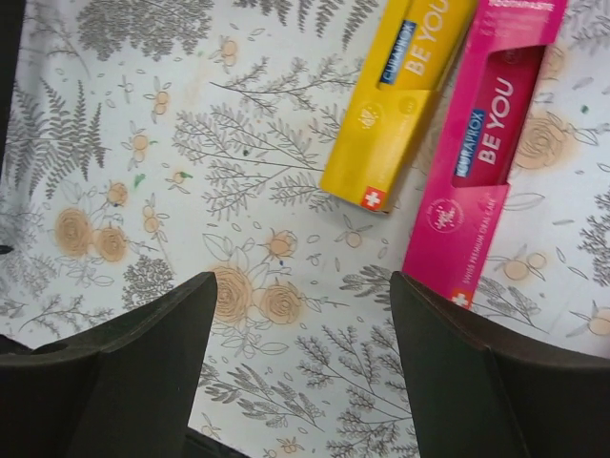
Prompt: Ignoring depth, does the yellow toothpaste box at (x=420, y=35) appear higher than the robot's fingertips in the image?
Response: Yes.

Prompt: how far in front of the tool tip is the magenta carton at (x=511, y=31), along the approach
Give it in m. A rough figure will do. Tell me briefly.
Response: Roughly 0.09 metres.

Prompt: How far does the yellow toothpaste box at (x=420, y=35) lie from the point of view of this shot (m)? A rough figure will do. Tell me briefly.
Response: About 0.18 metres.

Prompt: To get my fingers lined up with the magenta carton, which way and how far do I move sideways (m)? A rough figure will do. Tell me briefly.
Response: It comes to 0.09 metres to the right.

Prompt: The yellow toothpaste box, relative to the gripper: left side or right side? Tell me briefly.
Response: I'd say right.

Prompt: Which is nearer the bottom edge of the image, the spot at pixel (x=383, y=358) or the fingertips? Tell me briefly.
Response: The spot at pixel (x=383, y=358) is nearer the bottom of the image than the fingertips.

